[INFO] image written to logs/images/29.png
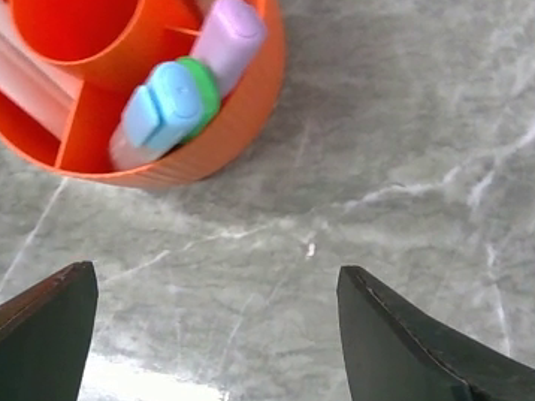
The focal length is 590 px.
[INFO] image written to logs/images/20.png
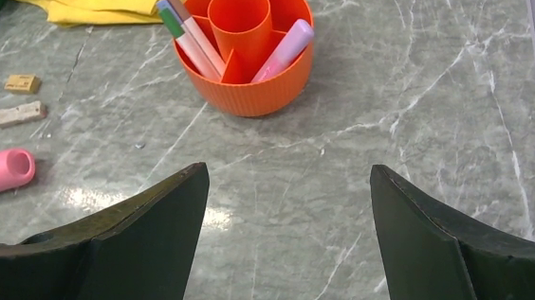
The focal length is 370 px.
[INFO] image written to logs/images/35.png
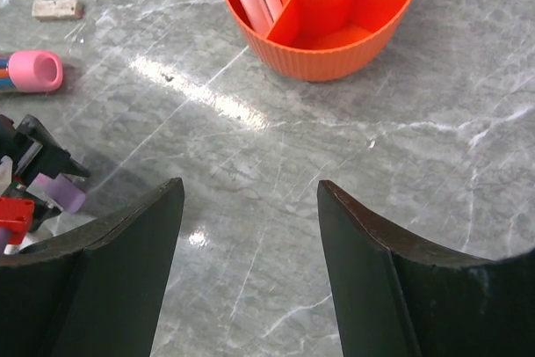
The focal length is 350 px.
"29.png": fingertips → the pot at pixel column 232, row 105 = 5.0 inches.
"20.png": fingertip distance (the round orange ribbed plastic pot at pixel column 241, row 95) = 9.3 inches.
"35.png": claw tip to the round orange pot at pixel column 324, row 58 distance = 5.4 inches.
